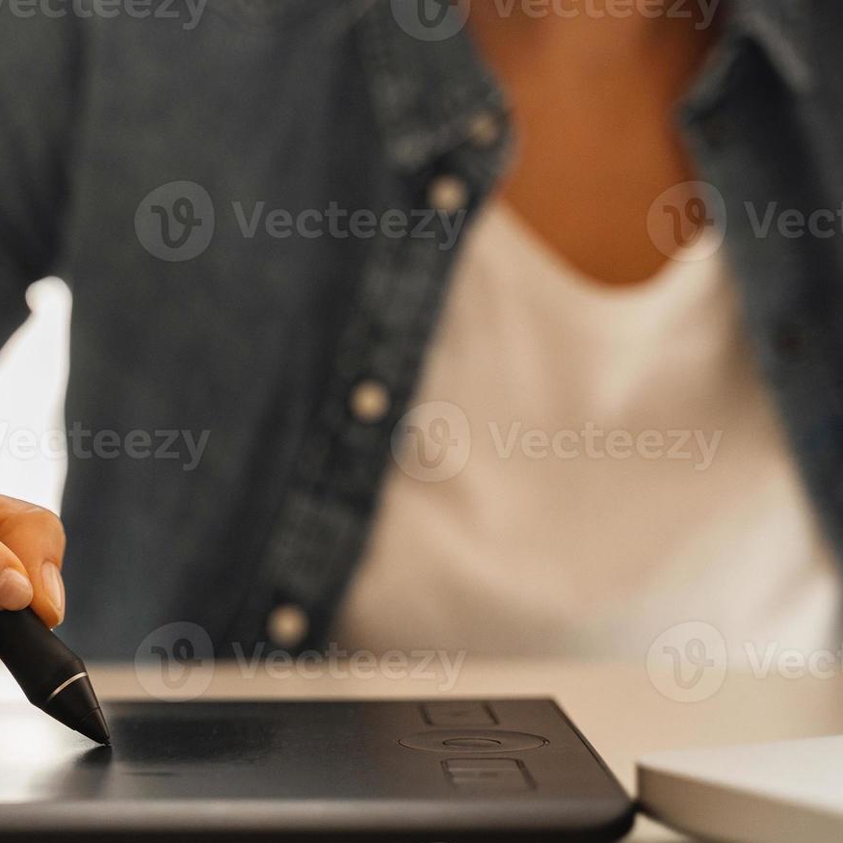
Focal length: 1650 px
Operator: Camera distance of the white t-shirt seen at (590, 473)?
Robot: 0.667 meters
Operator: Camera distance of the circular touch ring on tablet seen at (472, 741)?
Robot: 0.381 meters
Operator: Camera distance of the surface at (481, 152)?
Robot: 0.667 meters
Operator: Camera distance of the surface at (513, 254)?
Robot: 0.668 meters
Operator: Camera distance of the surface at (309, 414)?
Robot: 0.654 meters
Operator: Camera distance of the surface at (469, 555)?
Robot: 0.647 meters
